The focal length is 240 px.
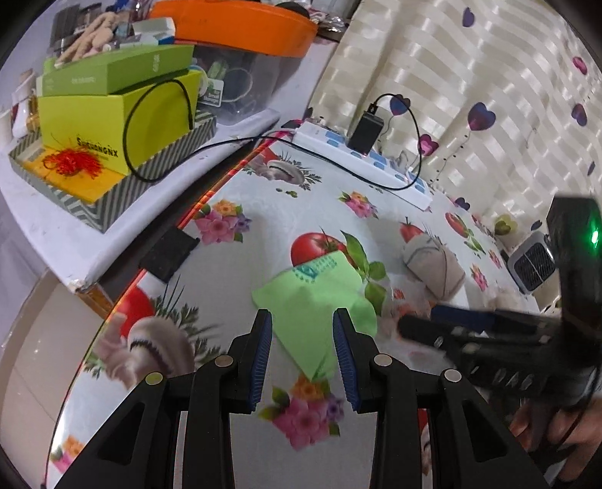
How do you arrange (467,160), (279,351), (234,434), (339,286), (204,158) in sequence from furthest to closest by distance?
(467,160), (204,158), (339,286), (279,351), (234,434)

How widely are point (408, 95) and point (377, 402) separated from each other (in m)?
0.476

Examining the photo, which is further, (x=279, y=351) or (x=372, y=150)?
(x=372, y=150)

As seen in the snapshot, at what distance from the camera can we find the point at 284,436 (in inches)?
4.51

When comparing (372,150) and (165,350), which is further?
(372,150)

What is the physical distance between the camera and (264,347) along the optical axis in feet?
0.304

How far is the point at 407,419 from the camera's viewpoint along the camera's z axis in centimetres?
4.7

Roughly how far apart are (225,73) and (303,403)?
0.433 m

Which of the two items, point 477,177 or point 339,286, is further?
point 477,177

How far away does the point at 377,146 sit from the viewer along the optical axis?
45.5 centimetres

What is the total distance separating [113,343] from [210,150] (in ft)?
0.845

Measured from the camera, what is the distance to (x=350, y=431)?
0.126 metres

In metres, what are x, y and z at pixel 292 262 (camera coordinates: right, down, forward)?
(-0.007, 0.016, 0.207)

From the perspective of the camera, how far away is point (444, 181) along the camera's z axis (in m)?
0.453

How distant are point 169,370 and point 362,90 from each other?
1.688 ft

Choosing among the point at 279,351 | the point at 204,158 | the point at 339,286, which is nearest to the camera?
the point at 279,351

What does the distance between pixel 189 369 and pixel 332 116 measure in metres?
0.503

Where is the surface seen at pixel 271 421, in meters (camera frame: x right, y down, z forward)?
(-0.019, 0.113, 0.119)

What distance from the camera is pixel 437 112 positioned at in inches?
13.84

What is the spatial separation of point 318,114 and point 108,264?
1.549 feet

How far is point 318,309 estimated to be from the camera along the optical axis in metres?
0.172

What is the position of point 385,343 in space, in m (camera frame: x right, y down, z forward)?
(0.074, 0.085, 0.183)

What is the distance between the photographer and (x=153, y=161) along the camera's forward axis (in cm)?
19.5
